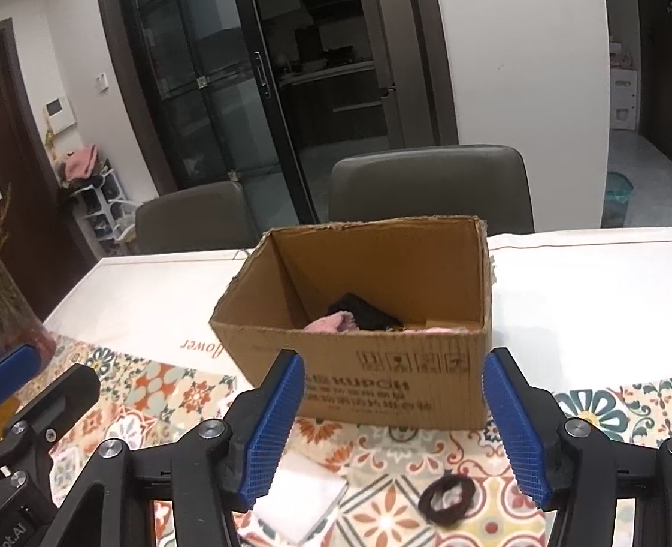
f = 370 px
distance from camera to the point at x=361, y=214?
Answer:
26.9 inches
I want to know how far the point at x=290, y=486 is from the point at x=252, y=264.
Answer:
8.9 inches
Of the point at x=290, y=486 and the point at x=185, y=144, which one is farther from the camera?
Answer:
the point at x=185, y=144
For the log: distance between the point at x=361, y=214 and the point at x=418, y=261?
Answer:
12.8 inches
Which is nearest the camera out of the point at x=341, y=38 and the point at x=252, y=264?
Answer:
the point at x=252, y=264
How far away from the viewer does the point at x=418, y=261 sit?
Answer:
14.8 inches
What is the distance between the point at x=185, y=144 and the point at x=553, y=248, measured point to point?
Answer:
71.5 inches
